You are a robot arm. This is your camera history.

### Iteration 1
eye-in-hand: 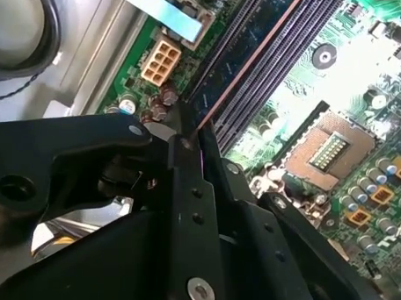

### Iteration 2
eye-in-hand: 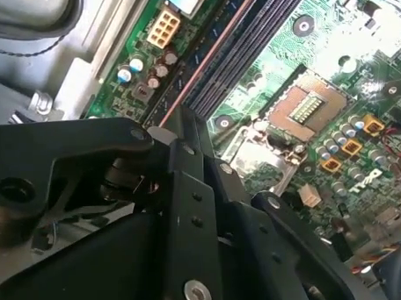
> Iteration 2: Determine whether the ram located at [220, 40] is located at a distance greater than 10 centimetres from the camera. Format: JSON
{"estimate": true}
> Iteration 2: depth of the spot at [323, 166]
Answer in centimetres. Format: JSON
{"estimate_cm": 24.9}
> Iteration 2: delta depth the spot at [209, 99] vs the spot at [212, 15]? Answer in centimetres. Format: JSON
{"estimate_cm": 3.1}
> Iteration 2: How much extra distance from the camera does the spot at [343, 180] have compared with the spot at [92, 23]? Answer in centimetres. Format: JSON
{"estimate_cm": 6.9}
